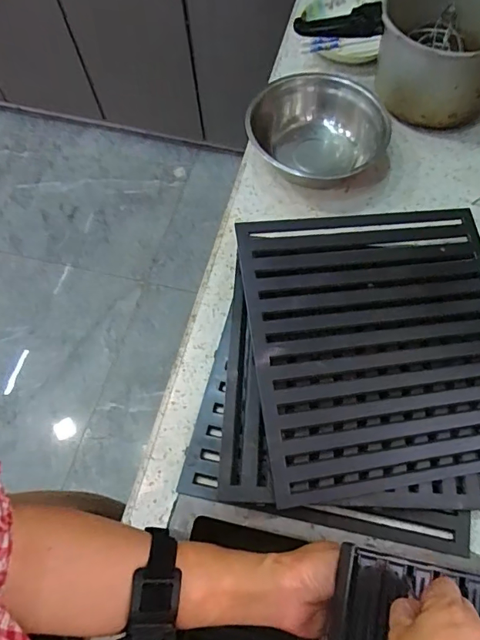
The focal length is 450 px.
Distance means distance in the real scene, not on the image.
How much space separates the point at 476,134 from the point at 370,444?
59.8cm

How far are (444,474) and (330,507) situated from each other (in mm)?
134

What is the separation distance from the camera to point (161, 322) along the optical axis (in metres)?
1.48

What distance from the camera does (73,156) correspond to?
1753mm

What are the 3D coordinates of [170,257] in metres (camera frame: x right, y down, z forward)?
(-0.231, -0.214, 1.588)

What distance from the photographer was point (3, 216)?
1649 millimetres

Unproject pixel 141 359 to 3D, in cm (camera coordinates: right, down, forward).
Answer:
(-30.0, 12.4, 143.2)

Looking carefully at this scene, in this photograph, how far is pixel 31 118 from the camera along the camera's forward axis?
5.747 ft

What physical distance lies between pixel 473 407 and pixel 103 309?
4.136 feet

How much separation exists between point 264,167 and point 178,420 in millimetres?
424

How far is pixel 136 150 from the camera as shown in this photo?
1.80m

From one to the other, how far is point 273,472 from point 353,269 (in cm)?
27.4

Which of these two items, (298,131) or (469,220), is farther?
(298,131)

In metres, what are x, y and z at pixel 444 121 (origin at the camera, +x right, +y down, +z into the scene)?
(0.345, -0.334, 0.731)

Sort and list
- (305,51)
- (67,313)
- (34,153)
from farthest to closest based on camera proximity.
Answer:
(34,153)
(67,313)
(305,51)

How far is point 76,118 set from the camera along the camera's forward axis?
1777 millimetres

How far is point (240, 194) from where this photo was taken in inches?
27.73

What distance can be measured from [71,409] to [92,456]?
6.30 inches

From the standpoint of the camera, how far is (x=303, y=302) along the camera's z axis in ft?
1.80

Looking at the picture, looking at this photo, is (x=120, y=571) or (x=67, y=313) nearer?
(x=120, y=571)

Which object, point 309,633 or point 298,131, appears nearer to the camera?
point 309,633

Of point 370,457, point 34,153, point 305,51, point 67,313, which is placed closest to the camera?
point 370,457

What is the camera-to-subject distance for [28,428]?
1.37m
